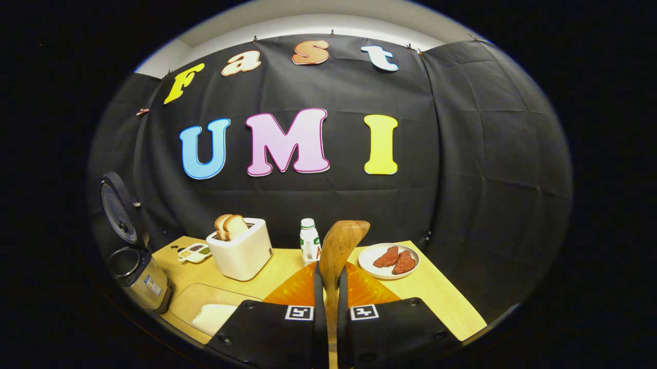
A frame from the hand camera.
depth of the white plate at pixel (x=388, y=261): 46.9 centimeters
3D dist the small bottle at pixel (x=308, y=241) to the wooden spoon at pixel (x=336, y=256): 37.0 centimeters
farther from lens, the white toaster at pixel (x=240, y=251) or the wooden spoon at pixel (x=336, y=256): the white toaster
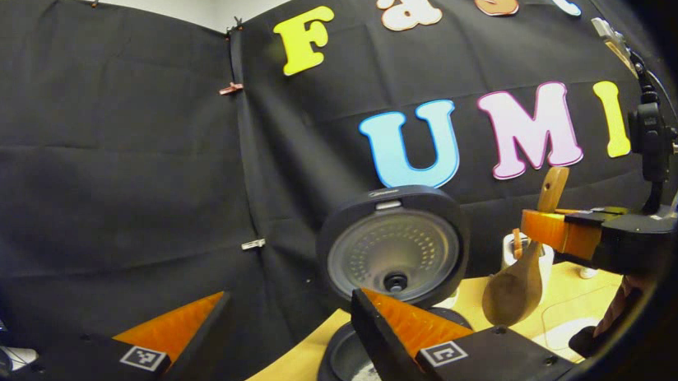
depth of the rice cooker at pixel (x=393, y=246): 40.6 centimeters
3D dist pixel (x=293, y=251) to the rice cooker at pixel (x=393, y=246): 72.5 centimeters
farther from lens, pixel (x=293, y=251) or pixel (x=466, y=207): pixel (x=293, y=251)
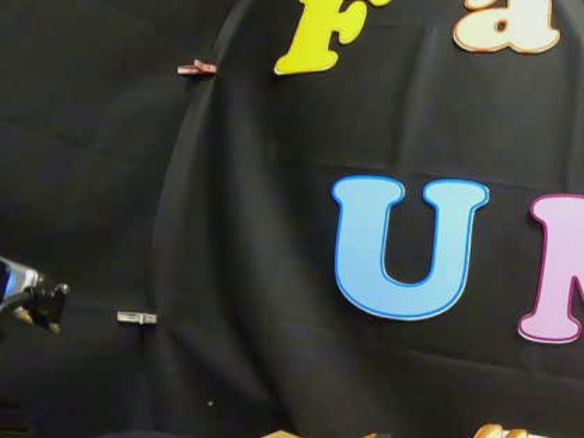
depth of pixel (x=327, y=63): 103.2 centimeters
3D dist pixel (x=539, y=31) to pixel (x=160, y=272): 105.4 centimeters
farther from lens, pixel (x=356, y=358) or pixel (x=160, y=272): pixel (x=160, y=272)
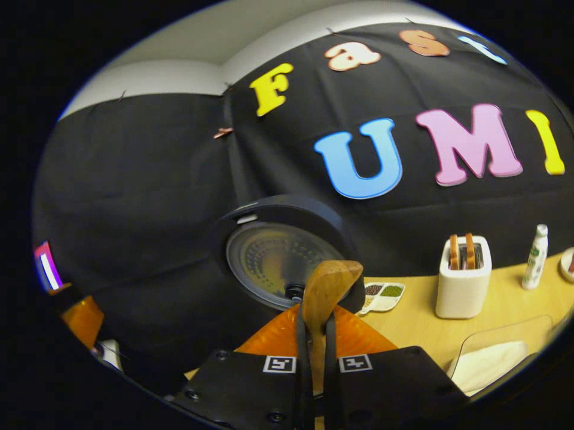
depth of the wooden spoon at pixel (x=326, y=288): 9.9 centimeters
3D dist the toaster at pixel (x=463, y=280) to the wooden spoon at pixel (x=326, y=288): 38.3 centimeters
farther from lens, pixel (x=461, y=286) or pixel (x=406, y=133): pixel (x=406, y=133)
